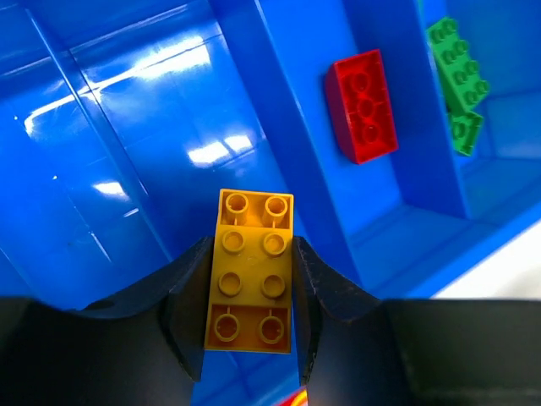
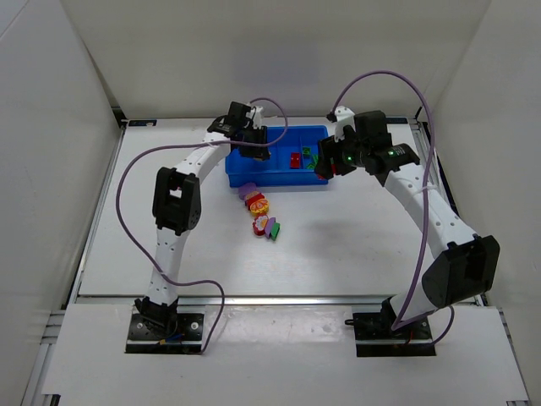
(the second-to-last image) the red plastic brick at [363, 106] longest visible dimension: 6 centimetres
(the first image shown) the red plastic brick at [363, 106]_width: 4 centimetres
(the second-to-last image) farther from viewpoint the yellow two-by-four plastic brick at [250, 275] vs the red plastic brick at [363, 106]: The red plastic brick
